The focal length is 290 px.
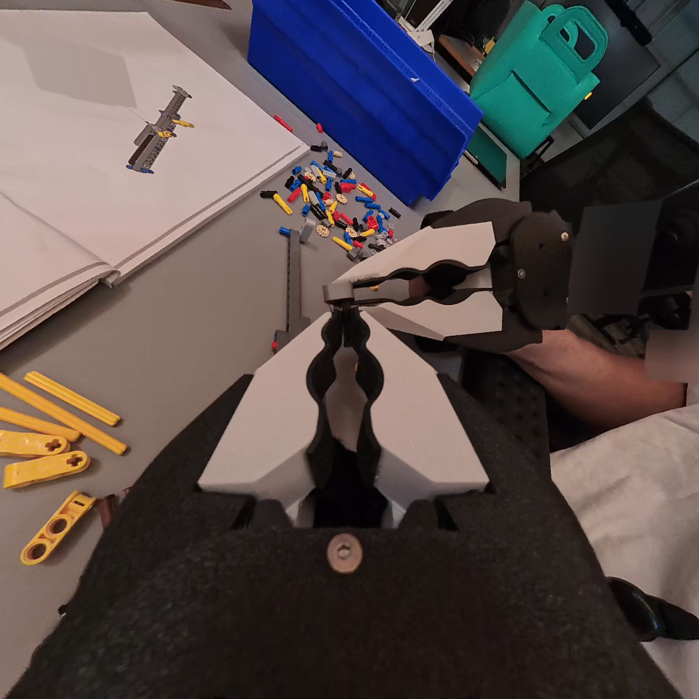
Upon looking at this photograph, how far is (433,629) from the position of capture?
1.64 inches

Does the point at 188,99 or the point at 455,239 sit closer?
the point at 455,239

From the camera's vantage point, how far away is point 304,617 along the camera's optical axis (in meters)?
0.04

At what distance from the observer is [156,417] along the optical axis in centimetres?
14.4

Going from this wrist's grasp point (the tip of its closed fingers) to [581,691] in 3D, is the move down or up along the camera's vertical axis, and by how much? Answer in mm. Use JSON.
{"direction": "down", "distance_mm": 58}

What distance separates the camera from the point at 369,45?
299 millimetres

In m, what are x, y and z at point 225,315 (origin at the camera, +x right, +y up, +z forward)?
(-0.079, 0.022, 0.188)

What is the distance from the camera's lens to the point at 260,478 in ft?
0.21

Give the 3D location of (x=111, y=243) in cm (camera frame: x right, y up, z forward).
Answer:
(-13.6, 6.1, 16.8)

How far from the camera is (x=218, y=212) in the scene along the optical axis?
22.0 cm

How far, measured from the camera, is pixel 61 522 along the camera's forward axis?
11.2cm

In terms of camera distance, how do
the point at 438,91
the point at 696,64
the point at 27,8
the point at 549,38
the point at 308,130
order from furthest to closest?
the point at 696,64 → the point at 549,38 → the point at 438,91 → the point at 308,130 → the point at 27,8

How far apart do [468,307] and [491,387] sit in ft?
0.42

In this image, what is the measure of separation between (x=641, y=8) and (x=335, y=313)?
7.41m

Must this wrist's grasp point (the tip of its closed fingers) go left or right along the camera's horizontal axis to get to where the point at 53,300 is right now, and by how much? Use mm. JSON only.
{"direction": "left", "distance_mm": 134}

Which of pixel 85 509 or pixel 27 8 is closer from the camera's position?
pixel 85 509

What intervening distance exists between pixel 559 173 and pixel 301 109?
117.2cm

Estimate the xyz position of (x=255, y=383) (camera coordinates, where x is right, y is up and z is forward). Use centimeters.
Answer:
(-3.0, -1.1, 9.2)

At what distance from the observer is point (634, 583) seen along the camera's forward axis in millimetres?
206

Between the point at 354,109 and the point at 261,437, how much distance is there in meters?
0.41

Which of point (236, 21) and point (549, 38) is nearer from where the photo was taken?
point (236, 21)

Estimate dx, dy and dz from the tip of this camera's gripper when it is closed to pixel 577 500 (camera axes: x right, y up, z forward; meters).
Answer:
(0.198, -0.146, 0.103)

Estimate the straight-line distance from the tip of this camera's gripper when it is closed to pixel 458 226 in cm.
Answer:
8.4

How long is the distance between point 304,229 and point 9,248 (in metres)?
0.17

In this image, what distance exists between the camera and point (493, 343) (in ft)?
0.58

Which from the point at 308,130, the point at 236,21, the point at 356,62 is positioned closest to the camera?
the point at 356,62
